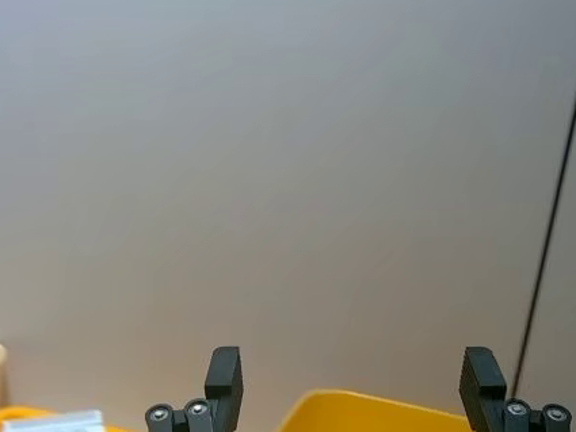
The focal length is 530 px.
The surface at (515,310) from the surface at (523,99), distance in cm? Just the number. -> 16.0
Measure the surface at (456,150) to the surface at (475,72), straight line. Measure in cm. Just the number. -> 5.8
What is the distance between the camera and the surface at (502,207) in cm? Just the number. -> 39.7
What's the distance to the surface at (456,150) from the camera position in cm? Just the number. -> 40.1
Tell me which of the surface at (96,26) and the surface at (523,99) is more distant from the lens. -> surface at (96,26)
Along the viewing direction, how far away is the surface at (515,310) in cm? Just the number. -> 40.2
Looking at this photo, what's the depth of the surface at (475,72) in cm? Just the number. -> 39.2
